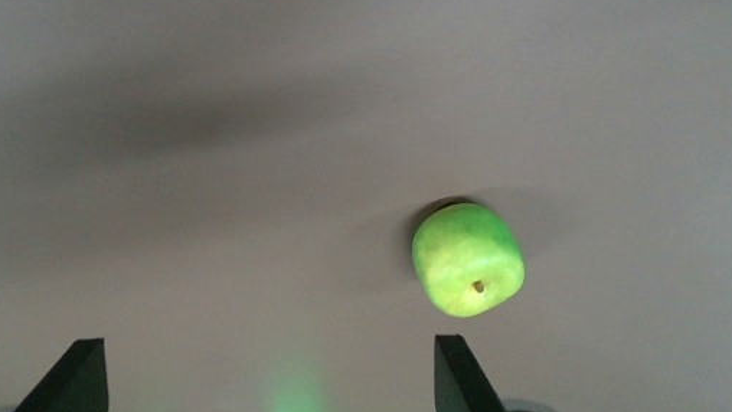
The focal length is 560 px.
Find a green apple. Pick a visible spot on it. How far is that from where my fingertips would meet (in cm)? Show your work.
Where the fingertips would meet: at (270, 346), depth: about 16.4 cm
Green apple: at (469, 262), depth: about 39.0 cm
Forward = object depth - fingertip depth = 39.0 - 16.4 = 22.6 cm
Right of the fingertips: about 12.4 cm
Down from the fingertips: about 2.4 cm
Straight-line distance = sqrt(forward^2 + right^2 + down^2) = sqrt(22.6^2 + 12.4^2 + 2.4^2) = 25.9 cm
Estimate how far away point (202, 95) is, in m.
0.387
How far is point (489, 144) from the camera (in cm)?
41.8
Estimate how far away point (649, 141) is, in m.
0.423
